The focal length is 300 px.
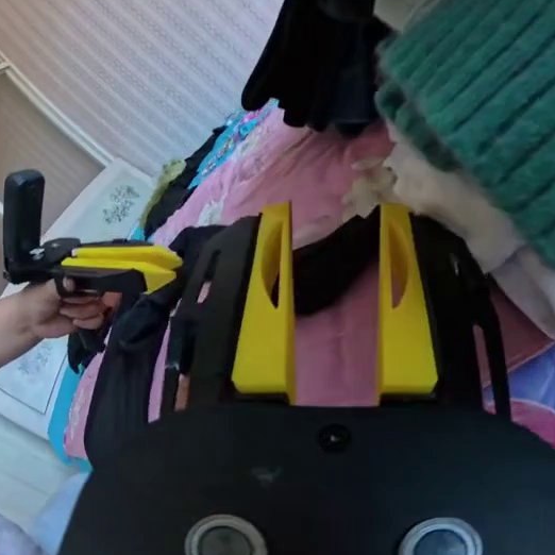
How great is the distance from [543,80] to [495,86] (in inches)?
0.59

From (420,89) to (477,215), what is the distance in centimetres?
5.3

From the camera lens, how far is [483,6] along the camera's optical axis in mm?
54

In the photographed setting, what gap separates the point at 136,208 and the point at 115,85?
91.3 centimetres

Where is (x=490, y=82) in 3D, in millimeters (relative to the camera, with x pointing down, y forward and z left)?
(-55, 59, -61)

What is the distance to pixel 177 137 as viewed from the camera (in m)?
2.01

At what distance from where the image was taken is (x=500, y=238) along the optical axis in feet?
0.29

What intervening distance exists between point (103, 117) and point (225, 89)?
0.97 meters

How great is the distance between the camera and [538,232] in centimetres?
6.2

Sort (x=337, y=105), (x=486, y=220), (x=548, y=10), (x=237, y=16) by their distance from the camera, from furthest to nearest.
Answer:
(x=237, y=16) → (x=337, y=105) → (x=486, y=220) → (x=548, y=10)

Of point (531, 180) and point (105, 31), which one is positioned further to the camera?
point (105, 31)

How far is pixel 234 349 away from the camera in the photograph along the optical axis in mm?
76

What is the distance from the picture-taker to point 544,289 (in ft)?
0.29

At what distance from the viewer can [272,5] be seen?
51.29 inches

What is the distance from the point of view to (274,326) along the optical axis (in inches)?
3.06

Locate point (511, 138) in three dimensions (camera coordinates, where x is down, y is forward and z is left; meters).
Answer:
(-0.035, 0.058, -0.064)

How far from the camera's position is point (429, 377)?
6.1 cm

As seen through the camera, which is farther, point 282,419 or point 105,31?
point 105,31

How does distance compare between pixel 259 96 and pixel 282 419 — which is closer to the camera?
pixel 282 419

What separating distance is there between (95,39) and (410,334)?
2.38 metres

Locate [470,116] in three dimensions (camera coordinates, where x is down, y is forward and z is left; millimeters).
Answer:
(-46, 67, -57)

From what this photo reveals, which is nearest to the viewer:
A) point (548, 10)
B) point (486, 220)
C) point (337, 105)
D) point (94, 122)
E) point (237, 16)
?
point (548, 10)

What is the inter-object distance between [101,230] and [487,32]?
2298 mm
